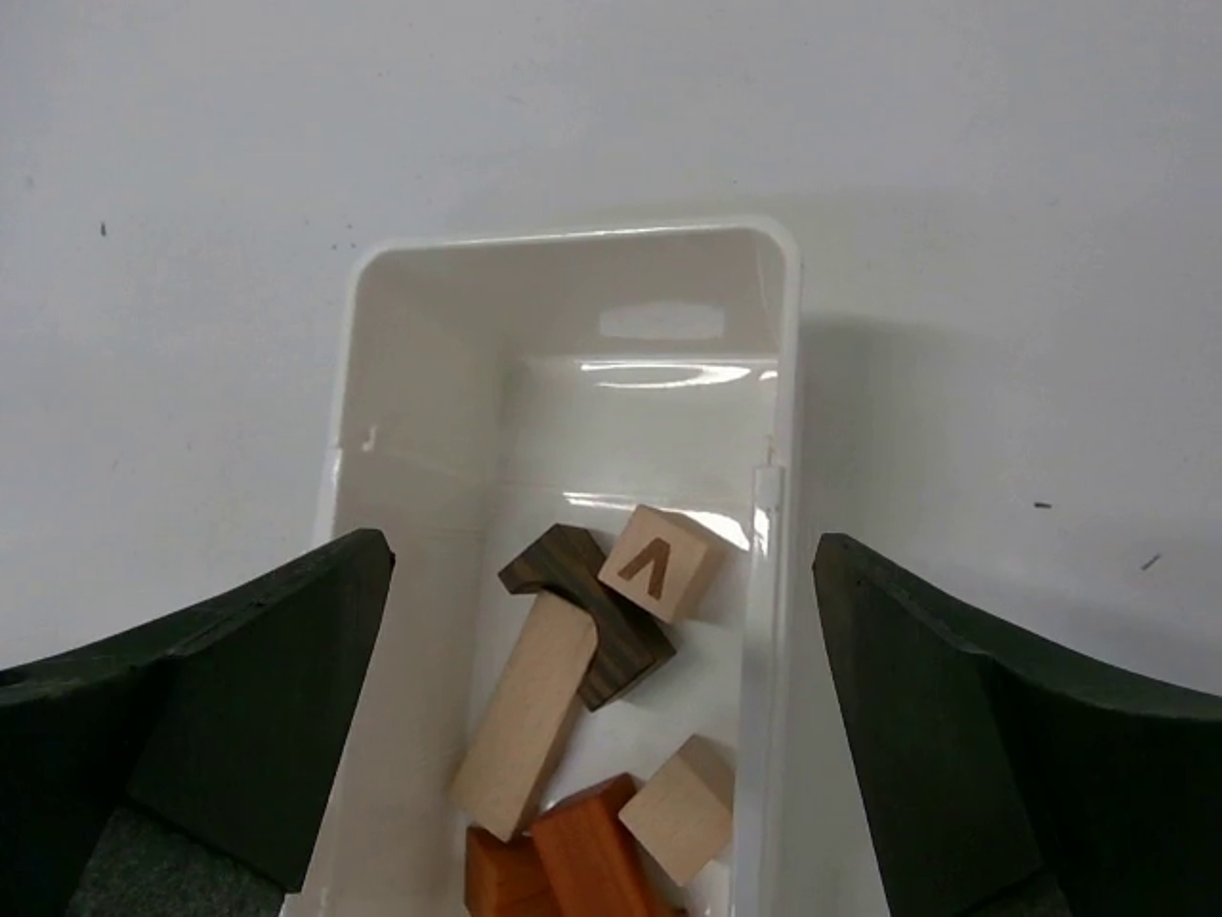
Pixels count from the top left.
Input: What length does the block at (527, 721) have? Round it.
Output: About 3 in
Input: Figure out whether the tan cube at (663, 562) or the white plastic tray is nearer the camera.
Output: The tan cube
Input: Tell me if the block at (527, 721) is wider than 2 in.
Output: Nope
